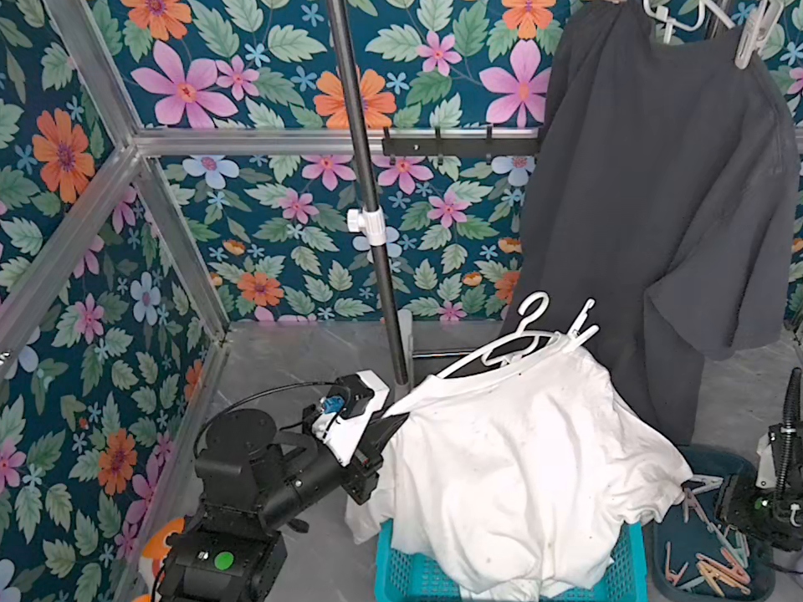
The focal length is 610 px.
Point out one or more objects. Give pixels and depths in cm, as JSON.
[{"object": "dark grey t-shirt", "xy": [660, 213], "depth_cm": 71.0}]
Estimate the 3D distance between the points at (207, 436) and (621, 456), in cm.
53.9
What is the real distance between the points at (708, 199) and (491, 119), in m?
0.411
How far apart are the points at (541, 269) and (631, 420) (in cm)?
26.2
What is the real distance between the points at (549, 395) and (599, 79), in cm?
39.6
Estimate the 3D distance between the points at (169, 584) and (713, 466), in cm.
81.4
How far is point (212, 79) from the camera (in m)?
0.888
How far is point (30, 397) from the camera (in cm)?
77.4
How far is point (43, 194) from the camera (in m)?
0.787
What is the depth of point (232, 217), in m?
1.070
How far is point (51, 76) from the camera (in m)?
0.800
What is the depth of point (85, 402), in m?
0.881
